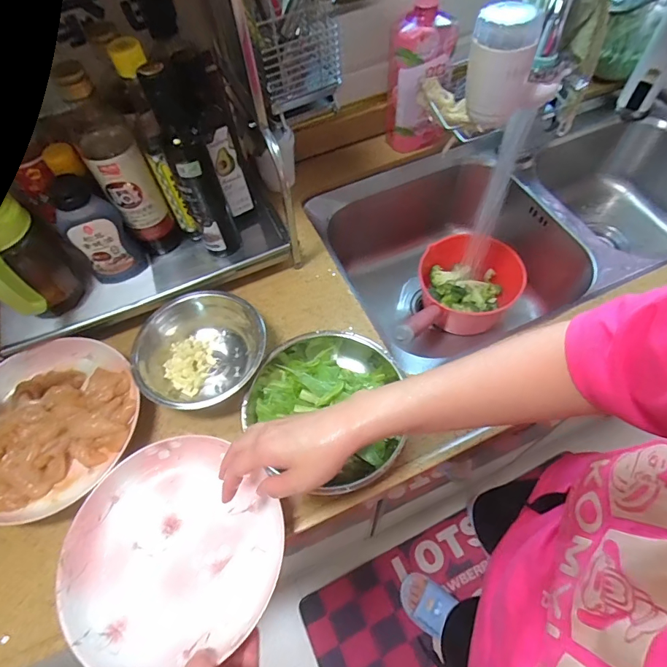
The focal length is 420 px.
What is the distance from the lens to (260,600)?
38.5 centimetres

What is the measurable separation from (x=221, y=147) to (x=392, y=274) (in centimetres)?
44.1

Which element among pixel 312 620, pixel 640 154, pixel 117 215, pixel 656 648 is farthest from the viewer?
pixel 312 620

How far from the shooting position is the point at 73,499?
0.44 metres

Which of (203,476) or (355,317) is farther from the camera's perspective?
(355,317)

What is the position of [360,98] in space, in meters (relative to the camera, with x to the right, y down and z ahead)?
(0.043, -0.384, 0.690)

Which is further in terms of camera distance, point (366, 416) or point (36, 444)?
point (36, 444)

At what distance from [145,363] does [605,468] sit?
46.4 cm

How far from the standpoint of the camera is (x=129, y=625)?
1.264 ft

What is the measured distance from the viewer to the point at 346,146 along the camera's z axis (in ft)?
2.39

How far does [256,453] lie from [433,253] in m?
0.55

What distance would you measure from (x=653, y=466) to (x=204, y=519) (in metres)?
0.39

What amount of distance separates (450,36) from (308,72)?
0.27 metres

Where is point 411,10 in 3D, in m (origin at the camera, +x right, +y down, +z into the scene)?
(0.106, -0.441, 0.577)

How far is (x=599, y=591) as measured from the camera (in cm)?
22.4

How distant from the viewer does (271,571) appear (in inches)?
15.77

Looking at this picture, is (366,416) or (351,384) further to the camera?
(351,384)

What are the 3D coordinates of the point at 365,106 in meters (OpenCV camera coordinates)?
(0.054, -0.378, 0.702)

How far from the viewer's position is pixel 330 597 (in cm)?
104.3

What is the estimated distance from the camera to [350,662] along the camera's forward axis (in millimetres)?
977

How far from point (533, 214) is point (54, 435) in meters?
0.77

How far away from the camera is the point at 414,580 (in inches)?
41.10

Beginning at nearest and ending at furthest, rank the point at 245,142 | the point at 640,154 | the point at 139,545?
the point at 139,545, the point at 245,142, the point at 640,154
